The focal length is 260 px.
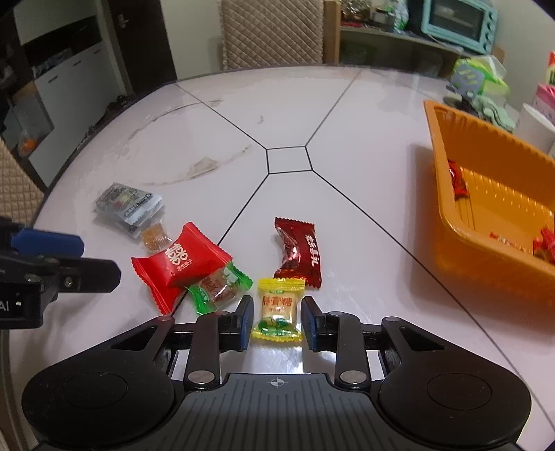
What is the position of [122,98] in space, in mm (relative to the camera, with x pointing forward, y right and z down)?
(2224, -1746, -1589)

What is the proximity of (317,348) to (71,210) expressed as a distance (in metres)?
0.331

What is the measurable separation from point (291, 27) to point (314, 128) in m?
0.887

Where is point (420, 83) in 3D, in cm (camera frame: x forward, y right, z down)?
(44.6, 32.4, -35.5)

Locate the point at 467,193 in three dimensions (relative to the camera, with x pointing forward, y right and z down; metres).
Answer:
(0.230, 0.212, -0.051)

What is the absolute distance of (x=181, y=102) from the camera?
40.0cm

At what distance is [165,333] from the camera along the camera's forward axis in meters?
0.077

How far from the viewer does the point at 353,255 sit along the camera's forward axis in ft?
0.651

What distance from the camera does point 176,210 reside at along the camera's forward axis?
0.236 m

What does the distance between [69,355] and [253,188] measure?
0.771 ft

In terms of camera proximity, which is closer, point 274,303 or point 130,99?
point 274,303

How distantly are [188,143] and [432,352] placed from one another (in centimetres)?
33.4

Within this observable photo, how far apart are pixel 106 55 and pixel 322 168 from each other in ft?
10.214

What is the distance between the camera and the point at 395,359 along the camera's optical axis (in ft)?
0.216

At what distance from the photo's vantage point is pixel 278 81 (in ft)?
1.392

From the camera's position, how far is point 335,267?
0.193 metres

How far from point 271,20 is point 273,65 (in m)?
0.584

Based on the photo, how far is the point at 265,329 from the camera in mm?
150

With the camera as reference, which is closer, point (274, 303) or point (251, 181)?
point (274, 303)

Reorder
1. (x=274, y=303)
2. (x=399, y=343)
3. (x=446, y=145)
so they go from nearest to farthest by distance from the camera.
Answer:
(x=399, y=343) < (x=274, y=303) < (x=446, y=145)

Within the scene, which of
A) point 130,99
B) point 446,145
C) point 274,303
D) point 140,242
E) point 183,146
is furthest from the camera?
point 130,99

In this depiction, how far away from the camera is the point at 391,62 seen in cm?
107.6

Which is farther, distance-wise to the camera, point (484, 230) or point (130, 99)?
point (130, 99)
